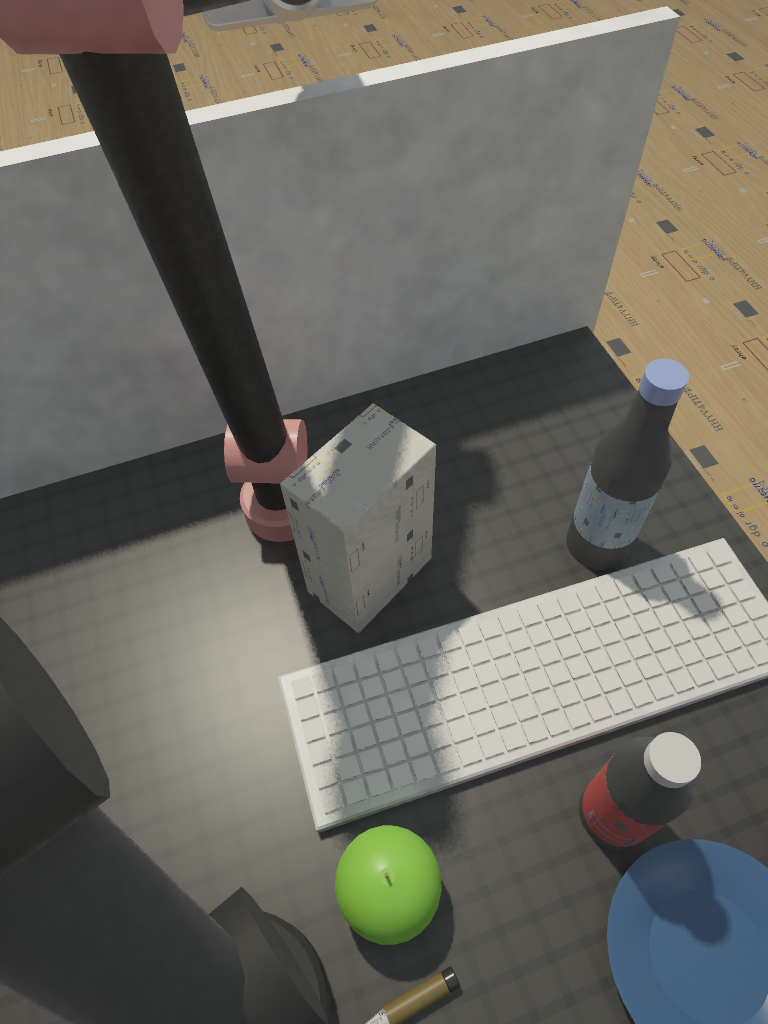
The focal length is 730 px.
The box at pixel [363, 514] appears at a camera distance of 527 millimeters.
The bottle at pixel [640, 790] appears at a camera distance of 459 millimeters.
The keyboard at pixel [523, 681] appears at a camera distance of 620 millimeters.
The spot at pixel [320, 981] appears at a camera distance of 490 millimeters.
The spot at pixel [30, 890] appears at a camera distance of 264 millimeters.
